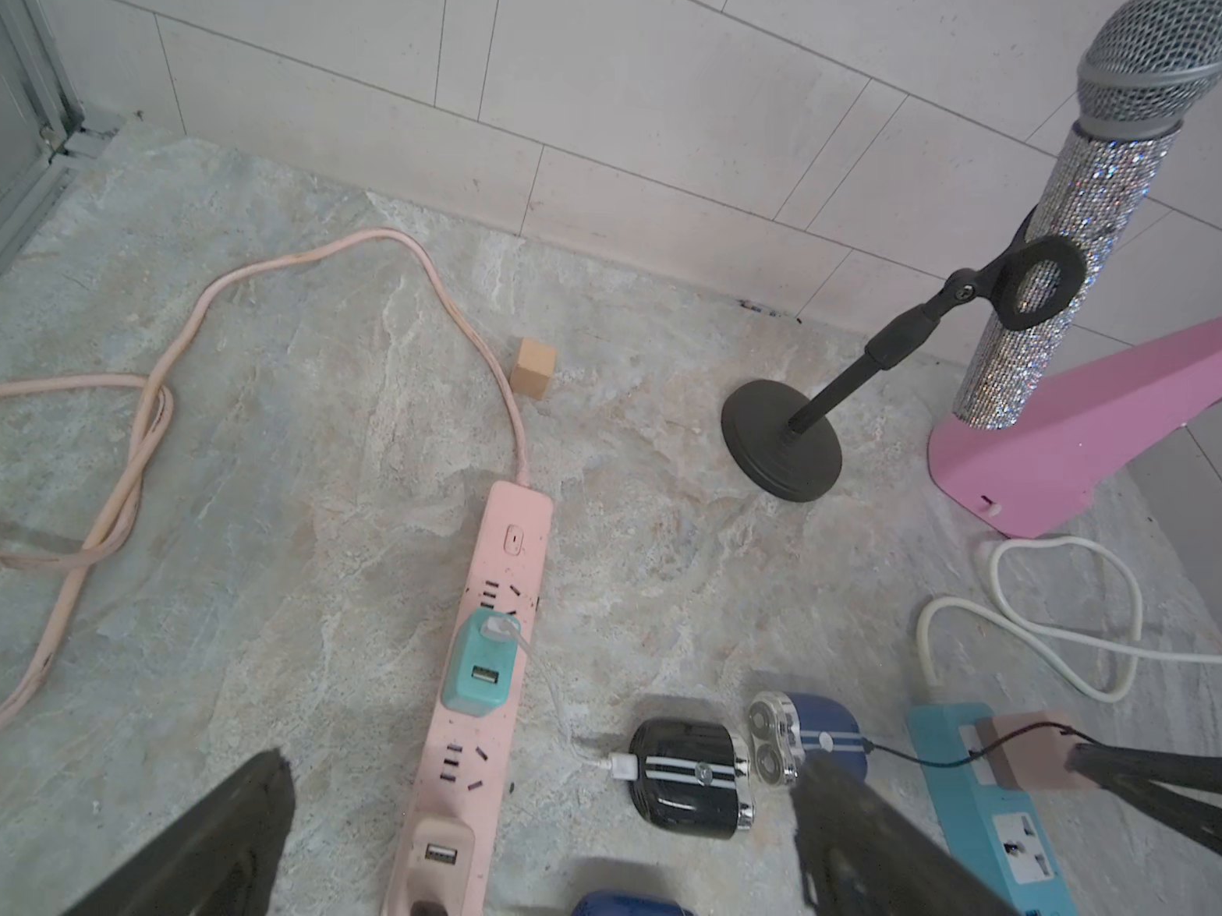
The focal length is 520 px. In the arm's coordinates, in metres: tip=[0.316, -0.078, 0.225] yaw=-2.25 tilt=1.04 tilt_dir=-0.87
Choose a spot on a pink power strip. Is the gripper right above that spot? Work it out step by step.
Pink power strip: pixel (504, 565)
Spot straight below the gripper: (420, 796)
Offset right in the image ≈ 0.036 m
Offset up in the image ≈ 0.116 m
Image right, in the arm's axes = (cos(yaw), sin(yaw)) = (cos(-2.25), sin(-2.25)) = (-0.628, -0.778)
Image up, in the arm's axes = (-sin(yaw), cos(yaw)) = (0.778, -0.628)
Move = offset right * image right + offset up * image up = 0.036 * (-0.628, -0.778) + 0.116 * (0.778, -0.628) = (0.068, -0.101) m
Goal = tip + move = (0.316, -0.078) + (0.068, -0.101) = (0.384, -0.179) m
Length of the move = sqrt(0.068^2 + (-0.101)^2) = 0.122 m
Lined up (within 0.02 m)? 0.122 >= 0.02, so no
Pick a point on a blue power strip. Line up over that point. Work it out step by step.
Blue power strip: pixel (958, 814)
Spot straight below the gripper: (420, 796)
Offset right in the image ≈ 0.343 m
Offset up in the image ≈ -0.008 m
Image right, in the arm's axes = (cos(yaw), sin(yaw)) = (cos(-2.25), sin(-2.25)) = (-0.628, -0.778)
Image up, in the arm's axes = (-sin(yaw), cos(yaw)) = (0.778, -0.628)
Move = offset right * image right + offset up * image up = 0.343 * (-0.628, -0.778) + (-0.008) * (0.778, -0.628) = (-0.222, -0.262) m
Goal = tip + move = (0.316, -0.078) + (-0.222, -0.262) = (0.094, -0.340) m
Length of the move = sqrt((-0.222)^2 + (-0.262)^2) = 0.343 m
Lined up to begin with (within 0.02 m)? 0.343 >= 0.02, so no
